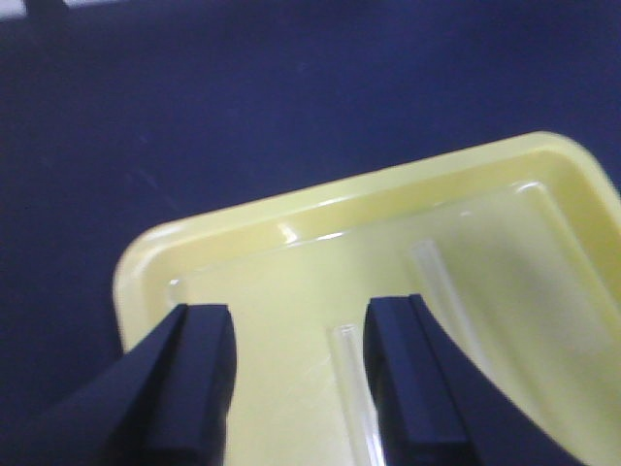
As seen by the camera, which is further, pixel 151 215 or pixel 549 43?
pixel 549 43

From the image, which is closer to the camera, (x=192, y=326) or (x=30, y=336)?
(x=192, y=326)

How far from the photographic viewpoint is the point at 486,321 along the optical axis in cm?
32.0

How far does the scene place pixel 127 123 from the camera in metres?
0.359

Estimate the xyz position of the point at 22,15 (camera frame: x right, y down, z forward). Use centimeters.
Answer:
(-22.5, -16.0, 39.0)

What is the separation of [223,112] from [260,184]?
2.78 inches

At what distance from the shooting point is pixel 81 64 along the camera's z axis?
1.238ft

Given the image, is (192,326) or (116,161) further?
(116,161)

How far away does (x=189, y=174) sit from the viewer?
1.132ft

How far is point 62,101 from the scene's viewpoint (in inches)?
14.20

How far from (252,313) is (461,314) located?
0.453 feet

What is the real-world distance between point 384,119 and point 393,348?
317 millimetres

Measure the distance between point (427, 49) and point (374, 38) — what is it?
0.159 ft

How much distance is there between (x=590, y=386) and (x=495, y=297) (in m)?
0.077

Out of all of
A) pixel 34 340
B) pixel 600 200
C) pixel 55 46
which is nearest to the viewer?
pixel 34 340

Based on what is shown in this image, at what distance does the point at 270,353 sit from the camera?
295mm

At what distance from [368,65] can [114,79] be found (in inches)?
8.13

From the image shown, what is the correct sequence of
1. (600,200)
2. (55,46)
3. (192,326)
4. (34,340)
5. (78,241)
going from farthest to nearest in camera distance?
(55,46) → (600,200) → (78,241) → (34,340) → (192,326)

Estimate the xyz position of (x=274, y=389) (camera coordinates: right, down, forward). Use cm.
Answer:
(-1.6, 10.6, 28.7)

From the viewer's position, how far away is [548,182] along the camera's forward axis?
36.3cm

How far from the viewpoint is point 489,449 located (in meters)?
0.063

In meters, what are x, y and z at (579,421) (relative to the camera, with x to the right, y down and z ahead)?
(0.172, 0.129, 0.298)

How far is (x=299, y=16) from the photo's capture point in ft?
1.402
